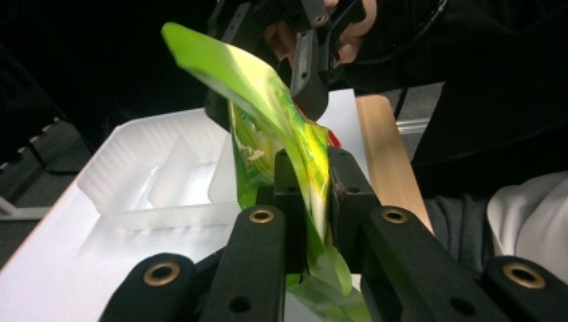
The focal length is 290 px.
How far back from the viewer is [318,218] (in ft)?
0.272

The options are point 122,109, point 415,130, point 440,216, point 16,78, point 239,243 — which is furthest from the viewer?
point 16,78

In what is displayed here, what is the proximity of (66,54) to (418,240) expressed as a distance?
5.434 ft

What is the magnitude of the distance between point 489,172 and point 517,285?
39.5cm

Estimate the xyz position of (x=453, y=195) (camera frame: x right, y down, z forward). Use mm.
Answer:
(241, 48, 412)

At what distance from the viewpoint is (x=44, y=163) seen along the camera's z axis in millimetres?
1804

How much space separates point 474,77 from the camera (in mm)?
349

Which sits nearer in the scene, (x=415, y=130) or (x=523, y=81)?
(x=523, y=81)

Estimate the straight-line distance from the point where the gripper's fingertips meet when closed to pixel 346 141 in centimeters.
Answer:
32.6

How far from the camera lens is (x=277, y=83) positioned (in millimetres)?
91

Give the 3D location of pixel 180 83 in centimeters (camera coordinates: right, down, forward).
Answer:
(-43.4, -32.3, 121.1)

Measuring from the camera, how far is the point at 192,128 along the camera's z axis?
42.4cm

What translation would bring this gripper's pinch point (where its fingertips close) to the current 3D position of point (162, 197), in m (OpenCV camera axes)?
(-0.162, 0.038, 0.250)

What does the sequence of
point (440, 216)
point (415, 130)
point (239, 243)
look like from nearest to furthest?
point (239, 243) → point (440, 216) → point (415, 130)

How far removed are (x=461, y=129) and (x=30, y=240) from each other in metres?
0.617

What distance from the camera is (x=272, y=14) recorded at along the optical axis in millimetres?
196

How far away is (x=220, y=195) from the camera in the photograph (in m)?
0.338

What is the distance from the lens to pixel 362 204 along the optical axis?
78mm

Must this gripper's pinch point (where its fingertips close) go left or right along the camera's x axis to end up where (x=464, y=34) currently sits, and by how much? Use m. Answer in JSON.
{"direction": "right", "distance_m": 0.186}

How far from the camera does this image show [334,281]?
8.7 cm

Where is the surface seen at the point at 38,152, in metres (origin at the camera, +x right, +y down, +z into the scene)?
(-1.545, -0.057, 1.810)

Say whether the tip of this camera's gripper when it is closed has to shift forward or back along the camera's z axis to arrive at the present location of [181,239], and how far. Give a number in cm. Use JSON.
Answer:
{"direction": "forward", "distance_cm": 25.0}

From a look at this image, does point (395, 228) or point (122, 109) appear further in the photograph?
point (122, 109)

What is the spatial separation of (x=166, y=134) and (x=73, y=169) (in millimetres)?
1674

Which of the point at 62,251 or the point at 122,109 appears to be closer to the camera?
the point at 62,251

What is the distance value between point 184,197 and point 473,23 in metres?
0.408

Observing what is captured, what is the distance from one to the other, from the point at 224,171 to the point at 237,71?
0.892 ft
